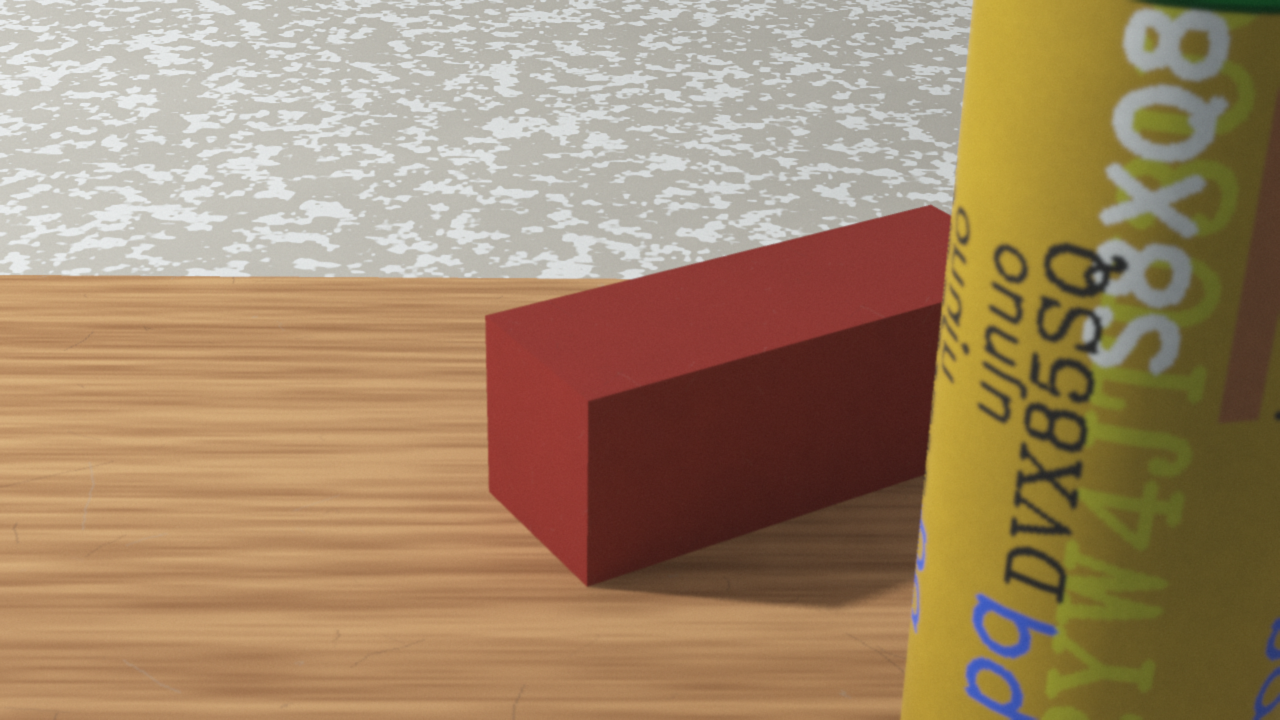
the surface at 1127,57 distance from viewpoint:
8.4 inches
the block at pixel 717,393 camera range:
13.2 inches
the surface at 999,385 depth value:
9.5 inches
